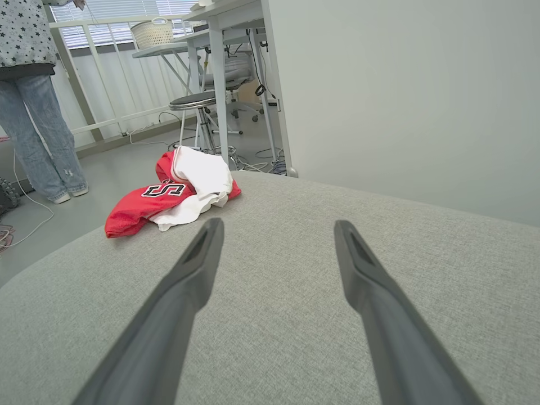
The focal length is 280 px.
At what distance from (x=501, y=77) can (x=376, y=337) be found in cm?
53.5

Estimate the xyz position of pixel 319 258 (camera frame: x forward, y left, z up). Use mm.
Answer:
(297, -53, -61)

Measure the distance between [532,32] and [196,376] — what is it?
591 millimetres

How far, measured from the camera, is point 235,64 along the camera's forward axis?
2393mm

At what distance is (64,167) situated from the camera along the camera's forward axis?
187.3 cm

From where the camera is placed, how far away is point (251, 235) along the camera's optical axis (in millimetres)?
358

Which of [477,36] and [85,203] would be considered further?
[85,203]

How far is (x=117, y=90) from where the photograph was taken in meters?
2.824

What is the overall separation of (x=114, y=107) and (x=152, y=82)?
1.658 ft

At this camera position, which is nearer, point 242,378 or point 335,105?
point 242,378

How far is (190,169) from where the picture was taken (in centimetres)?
44.7

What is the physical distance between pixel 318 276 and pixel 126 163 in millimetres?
2602

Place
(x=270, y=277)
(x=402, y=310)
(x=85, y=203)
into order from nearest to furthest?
(x=402, y=310) < (x=270, y=277) < (x=85, y=203)

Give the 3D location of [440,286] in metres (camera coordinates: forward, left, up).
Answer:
(0.238, -0.149, -0.074)

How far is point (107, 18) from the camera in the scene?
258.2 cm

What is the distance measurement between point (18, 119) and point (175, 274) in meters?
2.230

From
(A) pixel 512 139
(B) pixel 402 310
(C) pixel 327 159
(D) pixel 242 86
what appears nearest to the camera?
(B) pixel 402 310

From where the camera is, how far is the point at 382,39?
1.708ft

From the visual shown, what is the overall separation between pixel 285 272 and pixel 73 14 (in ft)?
10.908

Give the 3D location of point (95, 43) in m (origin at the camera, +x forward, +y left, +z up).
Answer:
(2.585, 1.680, 1.541)

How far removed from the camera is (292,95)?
2.481ft

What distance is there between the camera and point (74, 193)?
6.420ft

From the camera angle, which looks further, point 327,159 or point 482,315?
point 327,159
